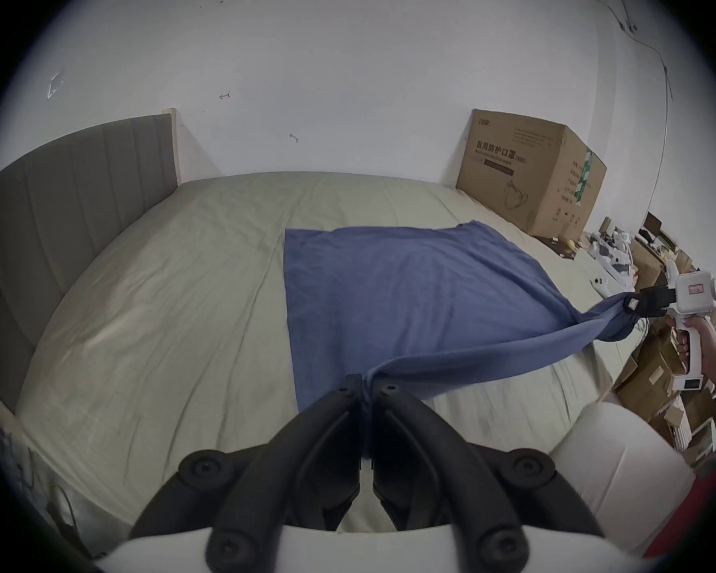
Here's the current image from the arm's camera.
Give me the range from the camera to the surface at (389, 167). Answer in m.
1.068

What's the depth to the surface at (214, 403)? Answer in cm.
18.6

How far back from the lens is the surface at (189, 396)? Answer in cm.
18.4

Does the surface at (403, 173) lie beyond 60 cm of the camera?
yes

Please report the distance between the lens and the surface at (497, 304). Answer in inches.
14.4

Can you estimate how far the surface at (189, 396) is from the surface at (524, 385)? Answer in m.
0.414

